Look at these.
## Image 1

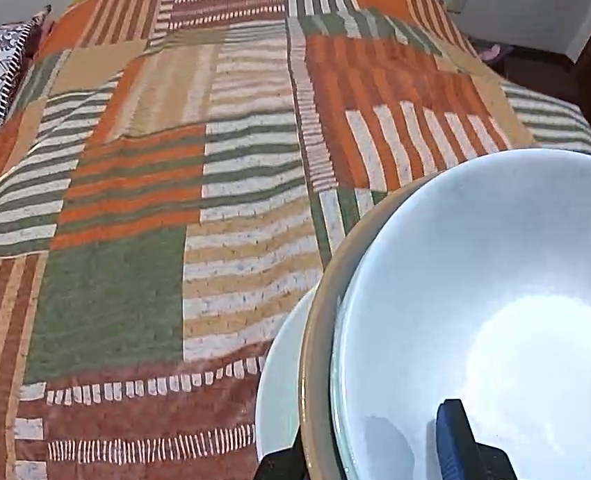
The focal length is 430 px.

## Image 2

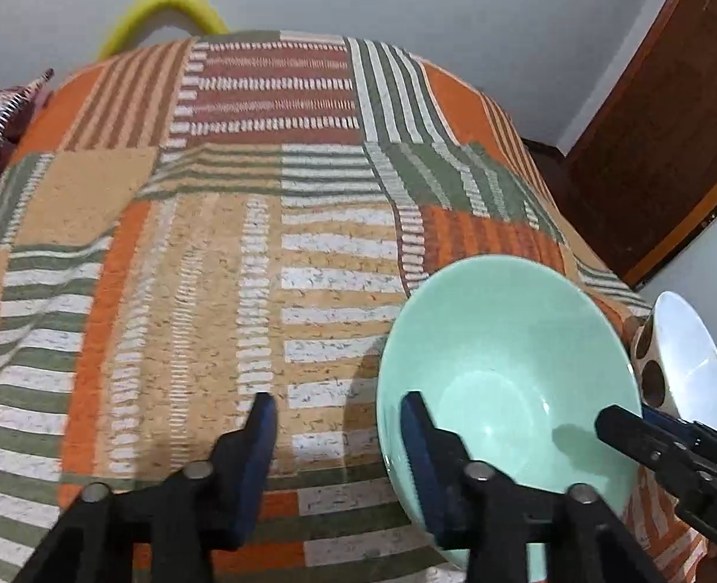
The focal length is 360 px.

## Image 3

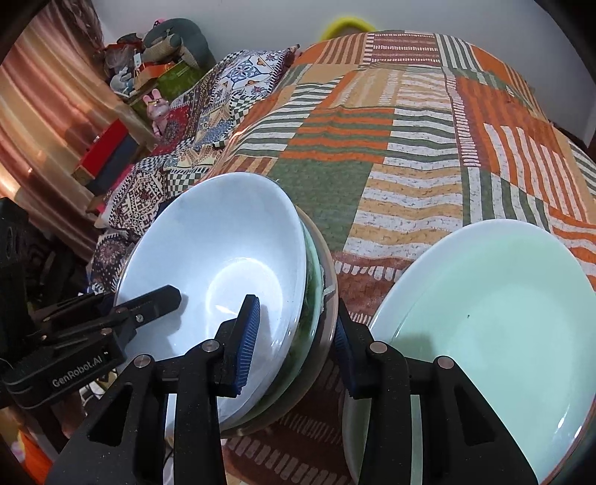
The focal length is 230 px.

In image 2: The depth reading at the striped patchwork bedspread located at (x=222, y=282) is nineteen centimetres.
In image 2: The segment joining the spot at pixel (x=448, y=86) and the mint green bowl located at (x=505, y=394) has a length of forty-two centimetres.
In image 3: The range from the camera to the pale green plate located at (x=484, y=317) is nine centimetres.
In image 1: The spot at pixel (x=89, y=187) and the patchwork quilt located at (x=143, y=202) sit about six centimetres from each other.
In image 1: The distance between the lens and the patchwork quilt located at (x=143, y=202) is thirty centimetres.
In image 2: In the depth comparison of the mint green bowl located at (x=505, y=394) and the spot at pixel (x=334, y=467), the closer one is the spot at pixel (x=334, y=467).
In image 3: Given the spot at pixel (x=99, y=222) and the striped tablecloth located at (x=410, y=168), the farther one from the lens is the spot at pixel (x=99, y=222).
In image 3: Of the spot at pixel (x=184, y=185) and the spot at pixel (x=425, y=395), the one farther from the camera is the spot at pixel (x=184, y=185).
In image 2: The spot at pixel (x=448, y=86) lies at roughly forty-three centimetres from the camera.
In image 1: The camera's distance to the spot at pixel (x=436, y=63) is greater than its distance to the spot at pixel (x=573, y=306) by thirty-five centimetres.
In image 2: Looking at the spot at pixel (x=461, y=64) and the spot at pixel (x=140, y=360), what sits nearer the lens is the spot at pixel (x=140, y=360).
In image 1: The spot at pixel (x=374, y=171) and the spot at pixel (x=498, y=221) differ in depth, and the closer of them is the spot at pixel (x=498, y=221).
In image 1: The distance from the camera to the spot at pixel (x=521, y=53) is one hundred eighty-eight centimetres.
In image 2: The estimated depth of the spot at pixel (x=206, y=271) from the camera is nineteen centimetres.
